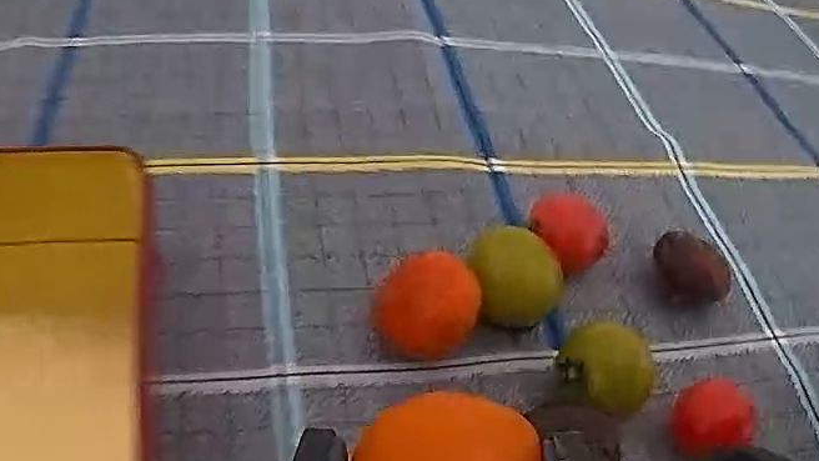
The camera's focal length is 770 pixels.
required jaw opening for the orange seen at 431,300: 3.3 cm
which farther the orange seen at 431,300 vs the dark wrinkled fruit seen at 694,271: the dark wrinkled fruit
